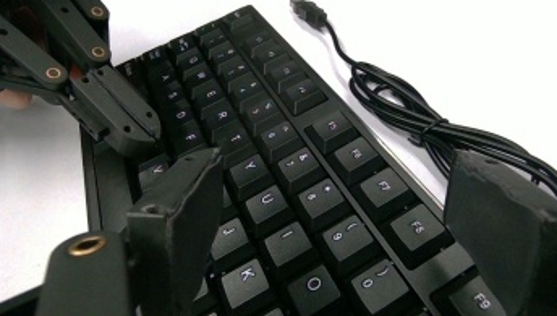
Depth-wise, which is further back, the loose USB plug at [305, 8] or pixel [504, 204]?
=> The loose USB plug at [305, 8], by depth.
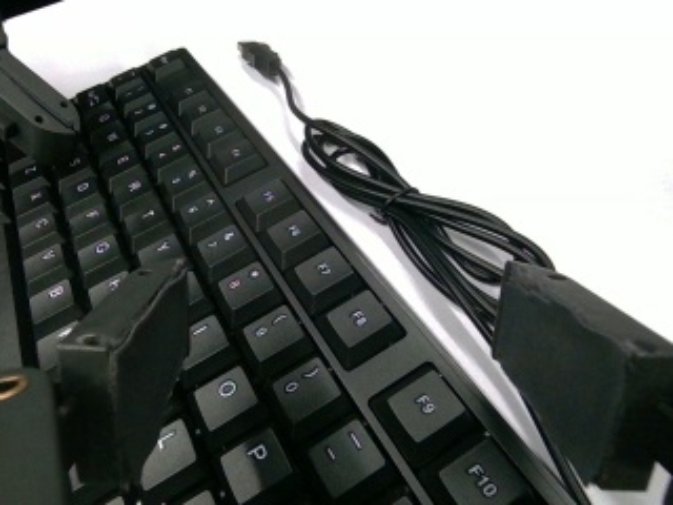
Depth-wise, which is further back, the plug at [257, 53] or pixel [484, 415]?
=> The plug at [257, 53], by depth.
